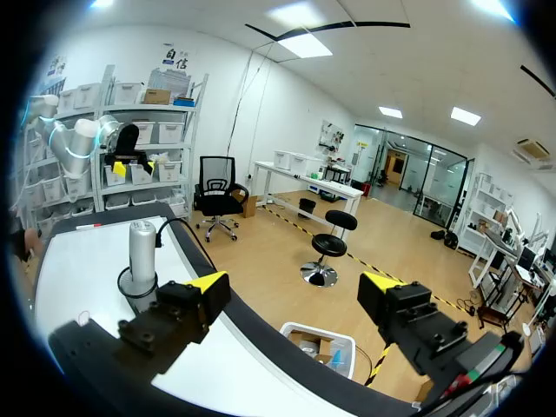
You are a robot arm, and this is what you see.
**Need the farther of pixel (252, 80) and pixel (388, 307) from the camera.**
pixel (252, 80)

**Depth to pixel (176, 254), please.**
approximately 45 centimeters

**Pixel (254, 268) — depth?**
approximately 160 centimeters

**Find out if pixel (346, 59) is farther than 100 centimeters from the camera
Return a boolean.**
true

